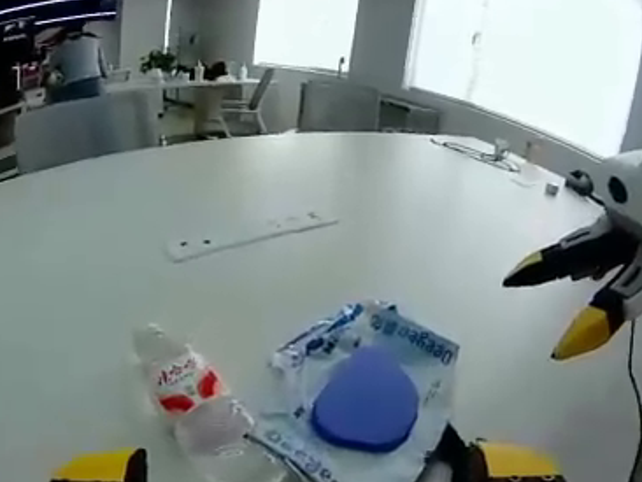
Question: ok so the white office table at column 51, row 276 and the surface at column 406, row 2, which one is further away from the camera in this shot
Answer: the surface at column 406, row 2

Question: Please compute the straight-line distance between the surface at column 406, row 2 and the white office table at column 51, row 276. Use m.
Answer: 3.158 meters

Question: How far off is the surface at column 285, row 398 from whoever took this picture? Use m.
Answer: 0.233 meters

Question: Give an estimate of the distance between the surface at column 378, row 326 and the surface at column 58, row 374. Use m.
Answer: 0.314 meters

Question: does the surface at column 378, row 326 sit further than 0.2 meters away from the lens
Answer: yes

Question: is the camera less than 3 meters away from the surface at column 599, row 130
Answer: yes

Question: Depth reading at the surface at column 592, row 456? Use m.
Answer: 0.252 meters

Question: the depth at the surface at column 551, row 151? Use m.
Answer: 2.014 meters

